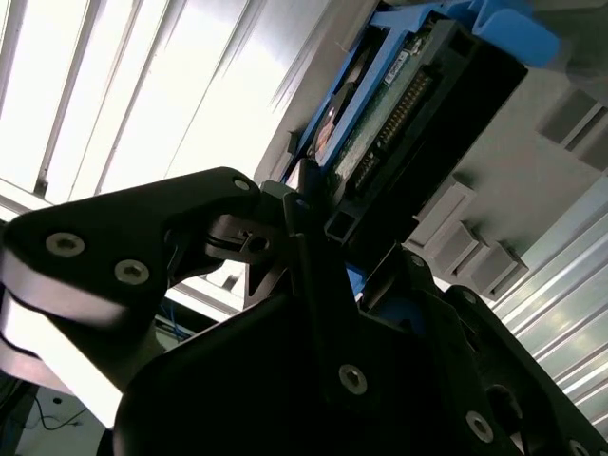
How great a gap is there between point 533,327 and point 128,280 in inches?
13.96

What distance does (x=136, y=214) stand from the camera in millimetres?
83

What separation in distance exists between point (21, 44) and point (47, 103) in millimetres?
35

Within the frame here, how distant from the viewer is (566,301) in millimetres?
309

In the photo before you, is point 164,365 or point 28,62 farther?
point 28,62

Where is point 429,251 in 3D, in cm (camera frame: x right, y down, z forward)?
(9.3, 1.9, 27.6)

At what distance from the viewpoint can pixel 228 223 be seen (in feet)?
0.347

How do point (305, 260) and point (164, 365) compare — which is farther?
point (305, 260)

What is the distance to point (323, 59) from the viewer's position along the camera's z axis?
0.222 metres

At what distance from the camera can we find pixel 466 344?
3.56 inches

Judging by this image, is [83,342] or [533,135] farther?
[533,135]

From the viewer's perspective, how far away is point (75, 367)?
64mm

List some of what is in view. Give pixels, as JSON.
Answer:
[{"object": "disk", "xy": [380, 123]}]

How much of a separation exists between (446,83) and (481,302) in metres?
0.072

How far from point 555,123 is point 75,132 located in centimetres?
31.3

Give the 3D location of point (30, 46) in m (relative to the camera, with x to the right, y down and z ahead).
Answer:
(-0.167, -0.110, 0.228)

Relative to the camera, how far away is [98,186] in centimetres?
27.5

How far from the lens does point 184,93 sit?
240mm
